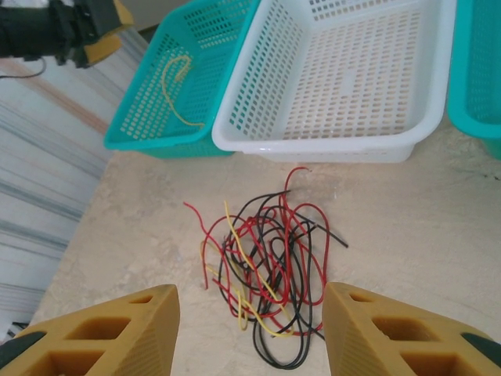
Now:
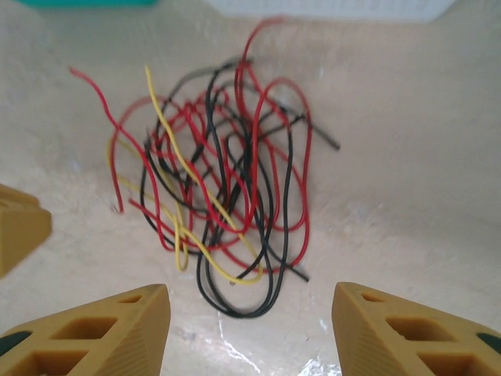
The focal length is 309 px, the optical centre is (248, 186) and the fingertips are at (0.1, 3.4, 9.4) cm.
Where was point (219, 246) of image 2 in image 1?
[268, 315]
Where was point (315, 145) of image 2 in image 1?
[331, 244]
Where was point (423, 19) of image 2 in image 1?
[397, 160]
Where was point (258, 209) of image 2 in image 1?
[292, 287]
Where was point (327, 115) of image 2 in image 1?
[339, 224]
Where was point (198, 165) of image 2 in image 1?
[255, 258]
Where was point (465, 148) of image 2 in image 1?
[433, 246]
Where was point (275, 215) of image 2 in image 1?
[304, 292]
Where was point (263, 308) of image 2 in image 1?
[297, 361]
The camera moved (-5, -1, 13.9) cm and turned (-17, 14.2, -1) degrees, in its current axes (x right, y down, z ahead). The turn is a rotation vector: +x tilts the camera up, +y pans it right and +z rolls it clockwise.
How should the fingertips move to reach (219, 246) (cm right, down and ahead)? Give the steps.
In image 1: (268, 315)
Lens distortion: small
Corrected for the turn = (268, 315) rotated by (17, -14.2, 1) degrees = (190, 217)
Parallax in x = 190 − 219 = -29 px
Pixels from centre = 190 − 248 = -58 px
Depth = (focal length × move right − pixels from centre × move ahead) ÷ parallax = (309 × (-5) − (-58) × 13.9) ÷ (-29) = (-1545 − (-806.2)) ÷ (-29) = -738.8 ÷ (-29) = 25.5 cm
Right of the camera = (x − centre x) × depth ÷ focal length = (219 − 248) × 25.5 ÷ 309 = -2.4 cm
Down from the camera = (y − centre y) × depth ÷ focal length = (246 − 186) × 25.5 ÷ 309 = 5.0 cm
Offset = (right, down, depth) − fingertips = (-2.4, 5.0, 25.5) − (0.1, 3.4, 9.4) = (-2.5, 1.6, 16.1) cm
If I closed now, would that point be between the fingertips? no
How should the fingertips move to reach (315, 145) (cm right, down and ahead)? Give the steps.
In image 1: (331, 244)
Lens distortion: small
Corrected for the turn = (331, 244) rotated by (17, -14.2, 1) degrees = (251, 151)
Parallax in x = 251 − 315 = -64 px
Pixels from centre = 251 − 248 = 3 px
Depth = (focal length × move right − pixels from centre × move ahead) ÷ parallax = (309 × (-5) − 3 × 13.9) ÷ (-64) = (-1545 − 41.7) ÷ (-64) = -1586.7 ÷ (-64) = 24.8 cm
Right of the camera = (x − centre x) × depth ÷ focal length = (315 − 248) × 24.8 ÷ 309 = 5.4 cm
Down from the camera = (y − centre y) × depth ÷ focal length = (145 − 186) × 24.8 ÷ 309 = -3.3 cm
Offset = (right, down, depth) − fingertips = (5.4, -3.3, 24.8) − (0.1, 3.4, 9.4) = (5.3, -6.7, 15.4) cm
If I closed now, would that point be between the fingertips? no
